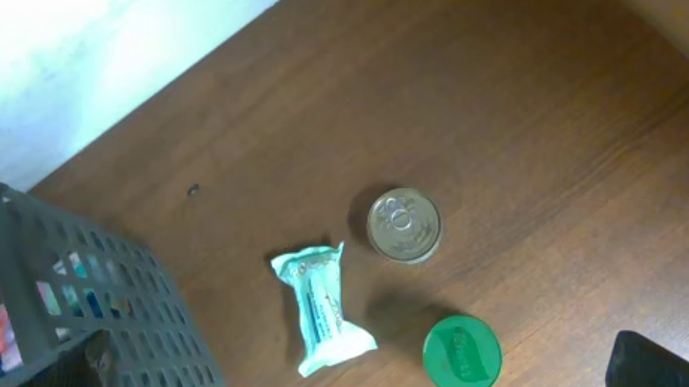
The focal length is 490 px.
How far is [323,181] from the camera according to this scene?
55.5 cm

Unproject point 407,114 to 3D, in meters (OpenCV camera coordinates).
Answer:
(0.073, -0.091, 0.553)

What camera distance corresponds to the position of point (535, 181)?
50.4 cm

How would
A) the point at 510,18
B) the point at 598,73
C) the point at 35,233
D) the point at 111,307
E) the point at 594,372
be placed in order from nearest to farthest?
the point at 35,233 < the point at 111,307 < the point at 594,372 < the point at 598,73 < the point at 510,18

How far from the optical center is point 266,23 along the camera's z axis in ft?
2.049

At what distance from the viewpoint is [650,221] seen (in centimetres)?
47.1

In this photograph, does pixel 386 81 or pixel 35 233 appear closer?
pixel 35 233

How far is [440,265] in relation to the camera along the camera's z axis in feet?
1.658

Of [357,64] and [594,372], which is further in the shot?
[357,64]

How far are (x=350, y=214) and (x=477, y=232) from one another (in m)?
0.138

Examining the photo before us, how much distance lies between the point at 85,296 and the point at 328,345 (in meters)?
0.211

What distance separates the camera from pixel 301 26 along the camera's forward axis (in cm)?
61.2

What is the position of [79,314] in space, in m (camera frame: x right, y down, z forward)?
(-0.186, 0.085, 0.352)

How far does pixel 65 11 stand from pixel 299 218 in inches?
12.32

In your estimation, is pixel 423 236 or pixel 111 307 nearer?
pixel 111 307

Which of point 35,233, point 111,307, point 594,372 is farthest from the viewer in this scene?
point 594,372

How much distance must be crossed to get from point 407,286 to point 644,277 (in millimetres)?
232

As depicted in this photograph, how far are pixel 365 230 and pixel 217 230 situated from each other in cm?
17.4

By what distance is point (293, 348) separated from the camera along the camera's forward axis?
1.702 feet

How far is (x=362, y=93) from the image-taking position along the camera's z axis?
0.572 metres

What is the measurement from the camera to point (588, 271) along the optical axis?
47.3cm

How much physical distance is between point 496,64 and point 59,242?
462mm

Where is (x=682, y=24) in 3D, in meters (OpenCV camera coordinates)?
(0.354, -0.177, 0.483)
